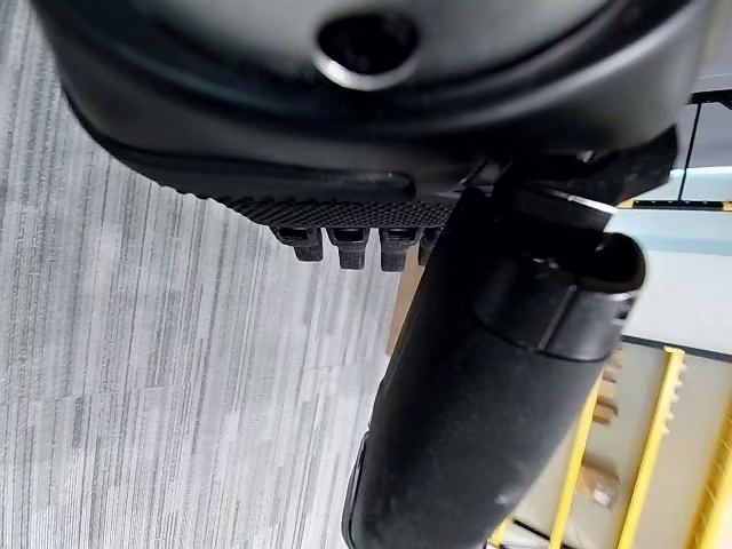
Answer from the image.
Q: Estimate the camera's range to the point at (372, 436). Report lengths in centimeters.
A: 7.8
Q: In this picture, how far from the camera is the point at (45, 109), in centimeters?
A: 46.3
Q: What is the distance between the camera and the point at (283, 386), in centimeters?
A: 92.4
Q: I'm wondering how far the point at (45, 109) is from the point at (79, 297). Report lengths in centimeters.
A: 26.8
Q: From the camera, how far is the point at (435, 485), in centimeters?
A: 6.8
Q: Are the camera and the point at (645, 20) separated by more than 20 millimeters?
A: yes
